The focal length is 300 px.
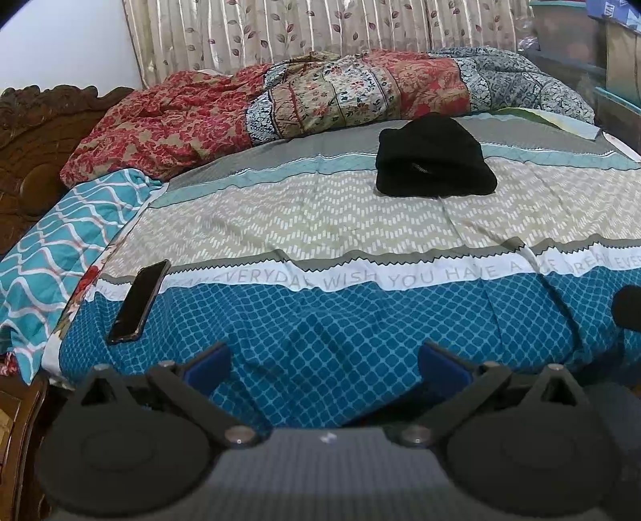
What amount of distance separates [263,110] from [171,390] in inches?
34.76

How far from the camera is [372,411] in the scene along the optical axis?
249 millimetres

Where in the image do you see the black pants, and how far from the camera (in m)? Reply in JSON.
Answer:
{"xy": [435, 158], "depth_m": 0.439}

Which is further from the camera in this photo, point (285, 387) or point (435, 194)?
point (435, 194)

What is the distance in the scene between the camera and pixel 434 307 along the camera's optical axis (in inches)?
11.93

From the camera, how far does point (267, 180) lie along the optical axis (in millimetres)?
625

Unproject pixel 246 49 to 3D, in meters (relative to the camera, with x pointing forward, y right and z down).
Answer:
(1.118, -0.401, -1.109)

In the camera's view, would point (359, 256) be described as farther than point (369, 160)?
No

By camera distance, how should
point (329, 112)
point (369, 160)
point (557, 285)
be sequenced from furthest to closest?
point (329, 112), point (369, 160), point (557, 285)

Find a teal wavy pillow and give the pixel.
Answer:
(59, 237)

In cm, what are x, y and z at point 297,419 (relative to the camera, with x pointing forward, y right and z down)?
(26.0, -2.8, 13.3)

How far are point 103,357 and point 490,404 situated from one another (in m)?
0.460

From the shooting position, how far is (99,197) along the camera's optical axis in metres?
0.625

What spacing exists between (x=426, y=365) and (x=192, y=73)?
56.44 inches

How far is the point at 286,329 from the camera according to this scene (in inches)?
11.59

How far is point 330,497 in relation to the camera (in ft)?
0.143

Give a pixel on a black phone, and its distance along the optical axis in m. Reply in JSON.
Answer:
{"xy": [138, 303], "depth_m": 0.402}

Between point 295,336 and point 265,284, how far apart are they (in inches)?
4.13

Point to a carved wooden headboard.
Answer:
(35, 140)

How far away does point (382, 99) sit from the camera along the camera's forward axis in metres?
0.728

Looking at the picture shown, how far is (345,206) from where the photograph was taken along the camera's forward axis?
19.03 inches
